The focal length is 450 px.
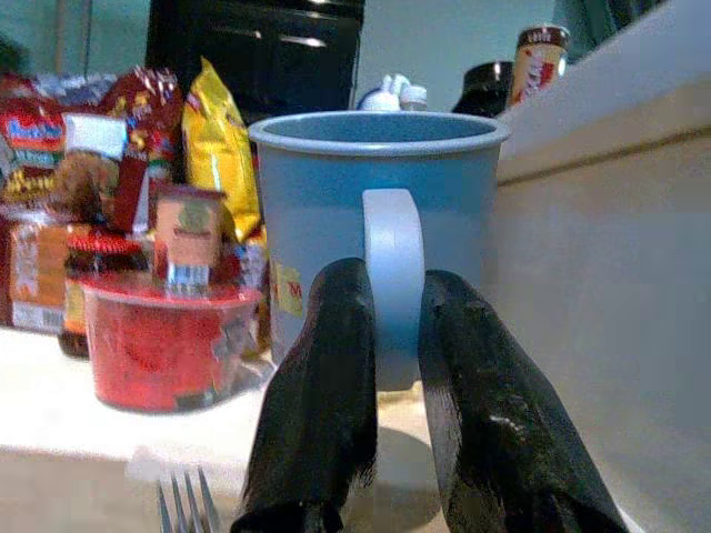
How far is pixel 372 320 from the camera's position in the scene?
0.249 feet

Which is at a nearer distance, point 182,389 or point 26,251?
point 182,389

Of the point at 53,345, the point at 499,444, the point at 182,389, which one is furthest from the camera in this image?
the point at 53,345

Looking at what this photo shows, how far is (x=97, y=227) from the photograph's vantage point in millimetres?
443

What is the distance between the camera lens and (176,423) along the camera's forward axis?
0.297 meters

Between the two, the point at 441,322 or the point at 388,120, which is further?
the point at 388,120

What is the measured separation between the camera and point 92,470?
23.3 centimetres

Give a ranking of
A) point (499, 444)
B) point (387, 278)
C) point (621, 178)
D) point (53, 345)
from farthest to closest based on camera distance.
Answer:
1. point (53, 345)
2. point (621, 178)
3. point (387, 278)
4. point (499, 444)

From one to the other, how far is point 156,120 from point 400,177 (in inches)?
15.44

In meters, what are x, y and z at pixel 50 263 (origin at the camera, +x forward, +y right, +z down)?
(0.430, -0.294, 0.003)

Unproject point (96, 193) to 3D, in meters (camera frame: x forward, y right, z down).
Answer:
(0.432, -0.251, -0.065)

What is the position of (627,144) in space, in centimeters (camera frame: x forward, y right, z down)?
(20.8, 12.6, -5.4)

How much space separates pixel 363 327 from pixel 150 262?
16.08 inches

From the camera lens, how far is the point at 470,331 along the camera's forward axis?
71mm

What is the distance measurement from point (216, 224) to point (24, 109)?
251mm

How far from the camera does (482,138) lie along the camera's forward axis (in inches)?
4.99

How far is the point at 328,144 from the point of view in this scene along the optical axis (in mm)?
121

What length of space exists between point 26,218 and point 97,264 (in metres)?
0.117

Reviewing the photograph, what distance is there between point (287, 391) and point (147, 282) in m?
0.316

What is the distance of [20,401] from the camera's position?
0.992ft

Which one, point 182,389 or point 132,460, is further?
point 182,389

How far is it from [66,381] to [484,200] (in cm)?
34.9

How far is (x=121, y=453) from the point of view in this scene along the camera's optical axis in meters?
0.252
